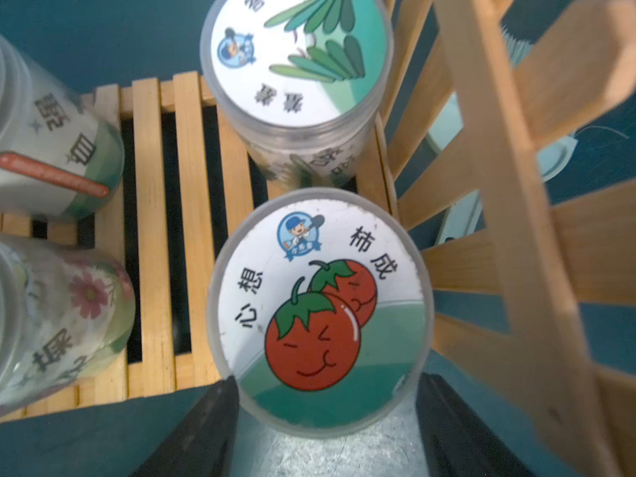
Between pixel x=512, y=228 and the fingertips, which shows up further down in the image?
The fingertips.

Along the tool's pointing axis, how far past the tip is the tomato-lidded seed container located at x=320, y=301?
Roughly 0.9 in.

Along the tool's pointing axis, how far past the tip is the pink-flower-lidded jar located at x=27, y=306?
Roughly 1.2 in.

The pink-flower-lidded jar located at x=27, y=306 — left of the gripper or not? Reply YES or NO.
YES

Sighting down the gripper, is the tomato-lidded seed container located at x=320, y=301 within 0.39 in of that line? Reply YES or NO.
NO

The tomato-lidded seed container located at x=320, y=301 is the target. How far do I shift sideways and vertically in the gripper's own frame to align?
0.1 in left, 0.8 in up.

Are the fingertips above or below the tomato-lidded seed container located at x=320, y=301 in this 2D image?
Below.

